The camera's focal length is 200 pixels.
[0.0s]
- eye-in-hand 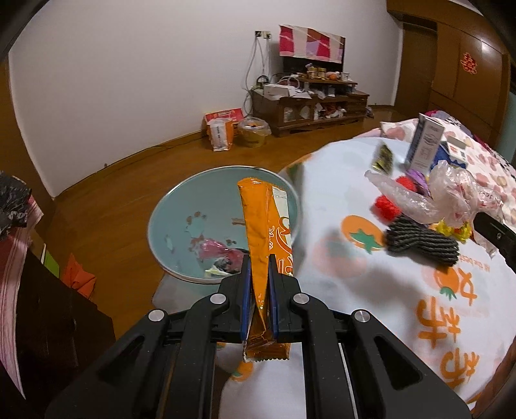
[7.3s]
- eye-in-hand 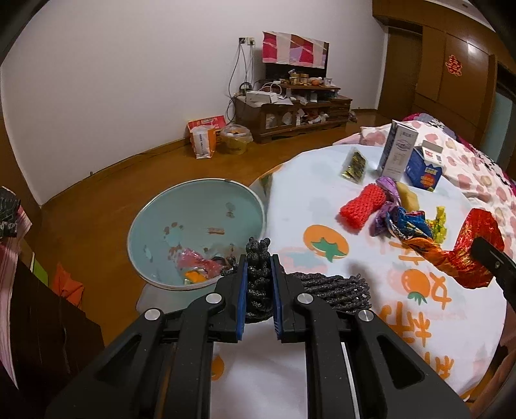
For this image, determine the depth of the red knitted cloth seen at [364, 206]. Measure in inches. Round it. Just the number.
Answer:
11
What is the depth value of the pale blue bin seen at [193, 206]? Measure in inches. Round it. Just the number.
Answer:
15
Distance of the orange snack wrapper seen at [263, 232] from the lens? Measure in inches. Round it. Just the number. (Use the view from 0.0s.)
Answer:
5
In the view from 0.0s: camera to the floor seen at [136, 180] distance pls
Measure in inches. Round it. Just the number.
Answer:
56
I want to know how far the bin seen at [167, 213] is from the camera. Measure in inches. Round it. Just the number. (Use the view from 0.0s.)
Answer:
12
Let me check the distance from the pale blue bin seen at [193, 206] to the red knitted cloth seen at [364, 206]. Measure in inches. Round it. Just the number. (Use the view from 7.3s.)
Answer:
12
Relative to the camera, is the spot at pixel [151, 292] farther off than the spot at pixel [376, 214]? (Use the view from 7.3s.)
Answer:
Yep.
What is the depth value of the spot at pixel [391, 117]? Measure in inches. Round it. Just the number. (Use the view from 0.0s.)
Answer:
107
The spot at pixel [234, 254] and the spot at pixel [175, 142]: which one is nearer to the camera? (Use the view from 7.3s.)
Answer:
spot at pixel [234, 254]
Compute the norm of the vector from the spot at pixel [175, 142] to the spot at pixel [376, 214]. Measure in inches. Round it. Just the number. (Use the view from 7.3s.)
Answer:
76
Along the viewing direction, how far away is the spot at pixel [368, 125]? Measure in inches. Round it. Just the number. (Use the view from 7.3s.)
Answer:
104
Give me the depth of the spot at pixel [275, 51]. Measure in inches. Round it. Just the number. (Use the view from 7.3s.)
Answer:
60
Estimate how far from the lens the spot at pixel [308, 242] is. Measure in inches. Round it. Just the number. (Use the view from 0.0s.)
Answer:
9
